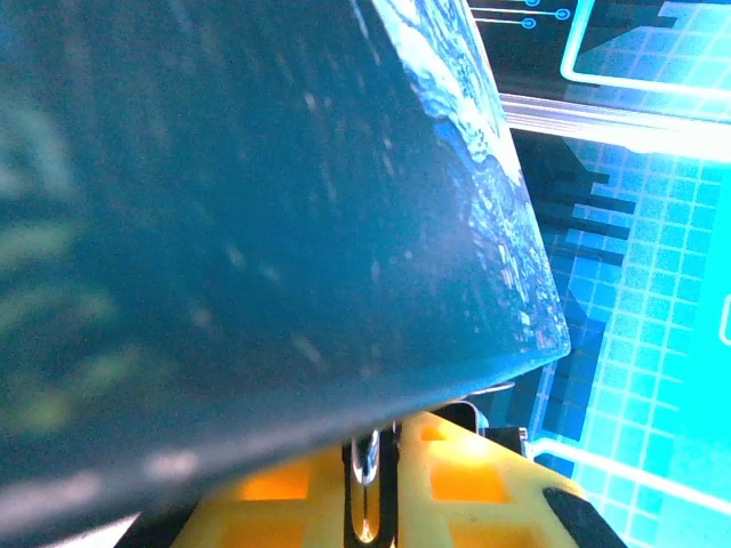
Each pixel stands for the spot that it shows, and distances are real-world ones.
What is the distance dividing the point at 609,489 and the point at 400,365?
67.7 centimetres

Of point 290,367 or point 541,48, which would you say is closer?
point 290,367

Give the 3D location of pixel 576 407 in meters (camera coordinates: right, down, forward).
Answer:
(0.299, 0.190, 0.626)

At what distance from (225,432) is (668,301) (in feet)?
2.445

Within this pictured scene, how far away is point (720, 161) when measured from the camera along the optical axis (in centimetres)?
65.9

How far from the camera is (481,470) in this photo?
6.9cm

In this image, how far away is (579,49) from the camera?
60.1cm

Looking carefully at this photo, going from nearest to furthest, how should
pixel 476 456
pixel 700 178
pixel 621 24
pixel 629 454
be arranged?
pixel 476 456, pixel 621 24, pixel 629 454, pixel 700 178

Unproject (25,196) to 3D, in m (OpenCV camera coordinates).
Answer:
(-0.024, -0.005, 0.031)

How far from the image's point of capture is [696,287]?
63.1 cm

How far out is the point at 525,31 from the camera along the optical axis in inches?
23.59

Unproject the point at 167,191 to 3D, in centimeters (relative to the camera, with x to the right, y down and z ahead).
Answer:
(-1.7, -0.7, 3.8)

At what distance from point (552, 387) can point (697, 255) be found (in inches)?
11.28

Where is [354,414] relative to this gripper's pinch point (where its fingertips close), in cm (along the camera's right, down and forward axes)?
(-0.3, -1.7, -3.9)

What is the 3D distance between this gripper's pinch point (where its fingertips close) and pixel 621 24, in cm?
65.1

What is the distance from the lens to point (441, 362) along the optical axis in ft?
0.247

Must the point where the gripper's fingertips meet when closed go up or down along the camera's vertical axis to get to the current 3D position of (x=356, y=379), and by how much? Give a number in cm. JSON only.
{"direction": "up", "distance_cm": 2.1}

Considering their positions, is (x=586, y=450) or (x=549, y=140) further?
(x=549, y=140)

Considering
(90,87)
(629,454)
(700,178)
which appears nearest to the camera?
(90,87)

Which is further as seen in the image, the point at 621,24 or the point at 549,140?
the point at 549,140

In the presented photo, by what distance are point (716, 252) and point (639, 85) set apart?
0.266m

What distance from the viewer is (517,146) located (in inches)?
29.17

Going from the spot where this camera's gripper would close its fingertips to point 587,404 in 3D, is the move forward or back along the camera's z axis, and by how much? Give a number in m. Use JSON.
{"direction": "forward", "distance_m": 0.531}

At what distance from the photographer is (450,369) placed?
0.254 ft

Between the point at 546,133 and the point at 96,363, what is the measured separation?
0.799 m

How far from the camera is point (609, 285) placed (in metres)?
0.657

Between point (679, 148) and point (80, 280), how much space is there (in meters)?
0.831
